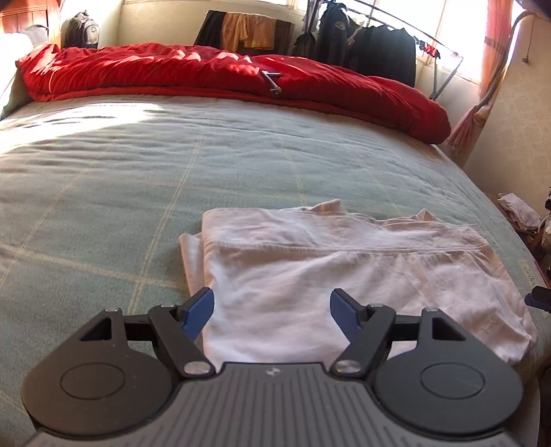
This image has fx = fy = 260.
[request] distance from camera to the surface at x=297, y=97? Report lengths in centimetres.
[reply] around 72.5 cm
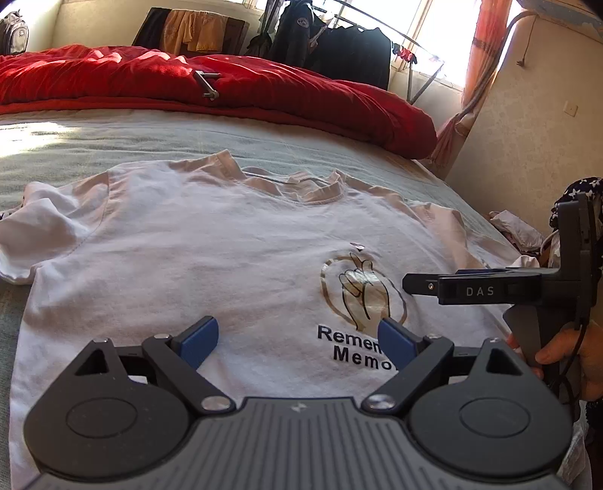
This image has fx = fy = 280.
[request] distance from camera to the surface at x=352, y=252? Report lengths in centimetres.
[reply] around 25.4 cm
